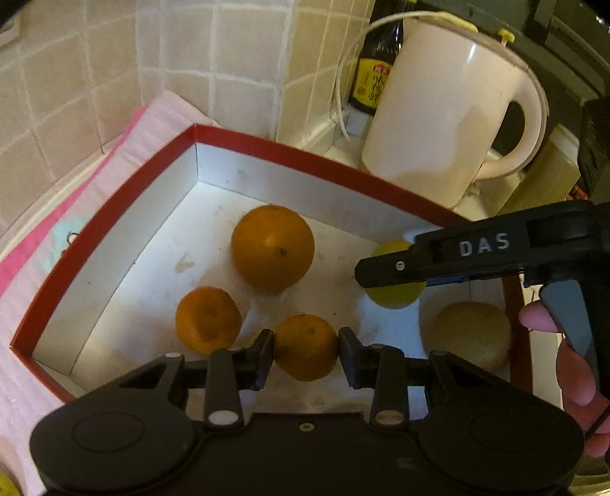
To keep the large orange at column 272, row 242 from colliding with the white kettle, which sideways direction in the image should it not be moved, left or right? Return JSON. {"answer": "right"}
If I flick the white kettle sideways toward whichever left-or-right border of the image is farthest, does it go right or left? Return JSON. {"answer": "left"}
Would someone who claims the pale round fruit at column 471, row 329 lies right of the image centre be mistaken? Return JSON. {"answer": "no"}
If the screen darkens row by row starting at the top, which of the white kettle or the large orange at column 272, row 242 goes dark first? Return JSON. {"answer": "the white kettle"}
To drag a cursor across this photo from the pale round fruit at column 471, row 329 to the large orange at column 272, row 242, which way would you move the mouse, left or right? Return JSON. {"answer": "left"}
